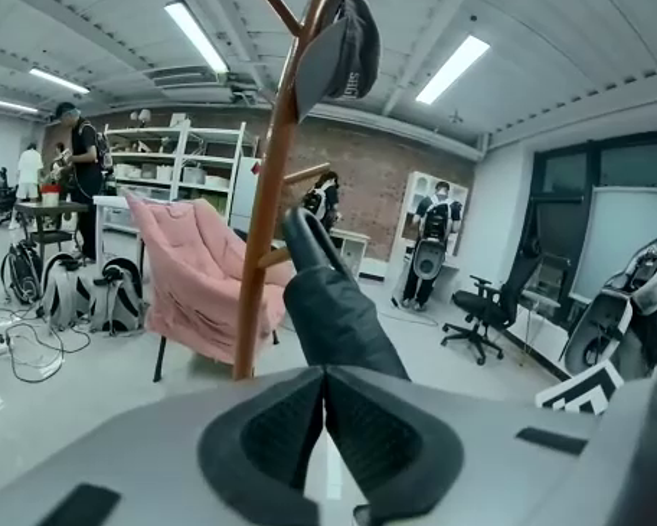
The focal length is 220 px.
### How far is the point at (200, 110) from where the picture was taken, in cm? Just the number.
294.2

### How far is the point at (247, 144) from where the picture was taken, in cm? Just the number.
301.0

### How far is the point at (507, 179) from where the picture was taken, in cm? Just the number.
245.8

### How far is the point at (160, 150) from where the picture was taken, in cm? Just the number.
259.7

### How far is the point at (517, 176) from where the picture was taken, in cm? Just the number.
226.0

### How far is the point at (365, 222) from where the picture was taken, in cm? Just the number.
344.6

